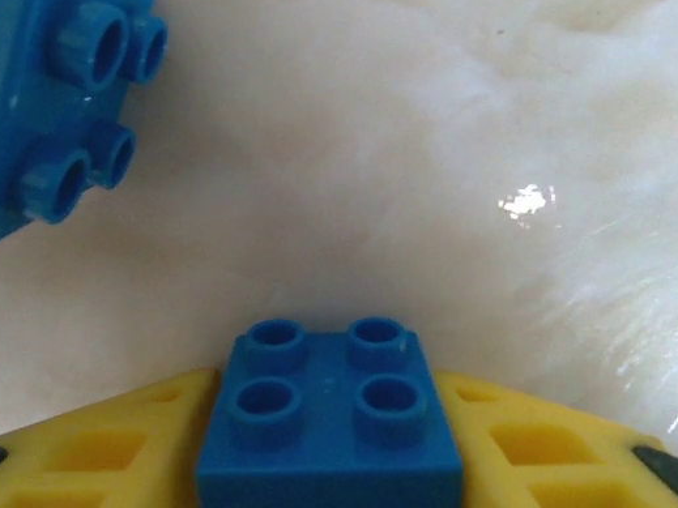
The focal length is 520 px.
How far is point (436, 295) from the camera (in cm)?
8.8
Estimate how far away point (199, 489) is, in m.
0.062
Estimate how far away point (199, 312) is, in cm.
8.9
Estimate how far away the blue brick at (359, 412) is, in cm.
7.2
